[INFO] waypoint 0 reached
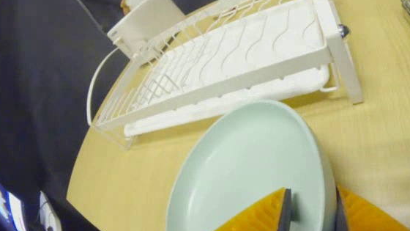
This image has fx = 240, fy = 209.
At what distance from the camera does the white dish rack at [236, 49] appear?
35.3 cm
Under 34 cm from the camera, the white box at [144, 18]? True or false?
False
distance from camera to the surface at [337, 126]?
17.9 cm
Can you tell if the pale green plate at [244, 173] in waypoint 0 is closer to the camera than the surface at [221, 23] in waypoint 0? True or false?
True
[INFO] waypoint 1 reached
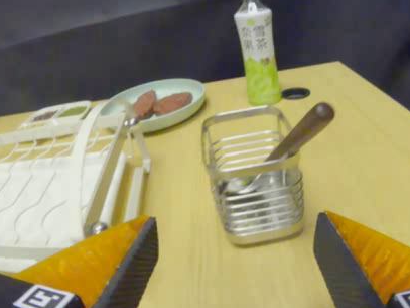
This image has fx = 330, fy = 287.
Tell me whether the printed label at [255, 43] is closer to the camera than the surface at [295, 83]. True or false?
True
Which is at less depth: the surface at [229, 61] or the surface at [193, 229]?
The surface at [193, 229]
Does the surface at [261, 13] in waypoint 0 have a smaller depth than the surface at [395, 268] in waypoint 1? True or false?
False
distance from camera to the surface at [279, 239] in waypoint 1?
26.1 cm
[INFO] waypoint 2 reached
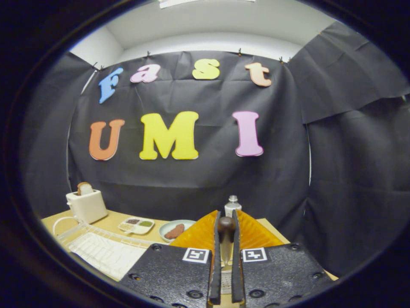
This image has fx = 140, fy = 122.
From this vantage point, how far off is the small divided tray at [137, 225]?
50.2 cm
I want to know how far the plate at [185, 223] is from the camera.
56.3 cm
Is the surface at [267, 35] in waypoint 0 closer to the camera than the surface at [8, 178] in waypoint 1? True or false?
True
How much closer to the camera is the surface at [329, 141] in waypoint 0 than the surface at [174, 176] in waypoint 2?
53.1 cm
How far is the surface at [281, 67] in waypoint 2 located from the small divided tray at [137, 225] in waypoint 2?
154.5 cm
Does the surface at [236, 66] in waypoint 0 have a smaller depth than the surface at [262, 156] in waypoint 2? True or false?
True
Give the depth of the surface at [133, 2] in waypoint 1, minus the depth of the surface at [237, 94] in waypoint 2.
-10.0 cm
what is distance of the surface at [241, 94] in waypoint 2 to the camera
76.1 cm
